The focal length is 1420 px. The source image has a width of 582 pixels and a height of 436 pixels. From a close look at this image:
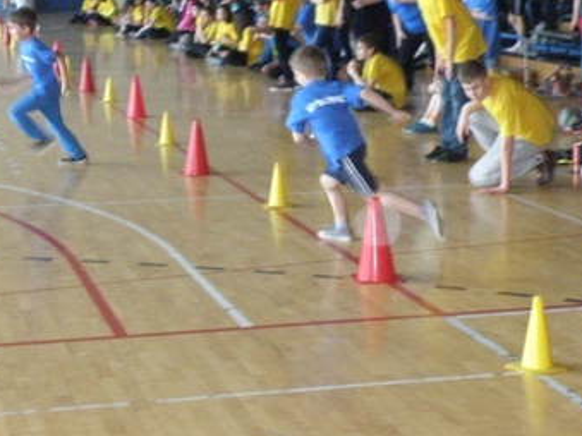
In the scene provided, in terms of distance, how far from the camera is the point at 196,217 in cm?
990

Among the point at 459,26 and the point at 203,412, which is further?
the point at 459,26

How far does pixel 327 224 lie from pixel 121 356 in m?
3.30

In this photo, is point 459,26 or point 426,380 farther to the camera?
point 459,26

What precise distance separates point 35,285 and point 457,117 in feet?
17.8

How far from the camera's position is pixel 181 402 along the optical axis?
5846mm

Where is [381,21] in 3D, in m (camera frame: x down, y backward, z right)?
(-2.26, -16.20, 1.05)

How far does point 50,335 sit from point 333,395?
1.65m

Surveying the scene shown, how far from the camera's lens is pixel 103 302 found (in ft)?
24.7

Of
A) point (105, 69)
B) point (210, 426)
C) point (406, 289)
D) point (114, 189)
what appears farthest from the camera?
point (105, 69)

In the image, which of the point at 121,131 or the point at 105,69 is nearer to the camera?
the point at 121,131

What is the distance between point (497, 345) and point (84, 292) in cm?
238

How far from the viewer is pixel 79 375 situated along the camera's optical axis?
6231 mm

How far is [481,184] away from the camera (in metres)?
10.9

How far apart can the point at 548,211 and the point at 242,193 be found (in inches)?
92.9

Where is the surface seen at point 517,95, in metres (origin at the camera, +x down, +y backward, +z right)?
(-0.92, -10.62, 1.70)

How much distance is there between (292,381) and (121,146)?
7582 mm

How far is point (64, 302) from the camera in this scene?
24.7ft

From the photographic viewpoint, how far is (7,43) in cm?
2651

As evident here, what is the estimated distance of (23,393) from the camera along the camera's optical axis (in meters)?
5.98

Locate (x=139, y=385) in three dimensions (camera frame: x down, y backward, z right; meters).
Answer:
(0.71, -6.09, -0.64)

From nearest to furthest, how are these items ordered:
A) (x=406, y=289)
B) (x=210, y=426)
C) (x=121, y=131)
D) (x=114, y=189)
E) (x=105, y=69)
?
1. (x=210, y=426)
2. (x=406, y=289)
3. (x=114, y=189)
4. (x=121, y=131)
5. (x=105, y=69)

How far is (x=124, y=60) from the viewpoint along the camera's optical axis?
2336 cm
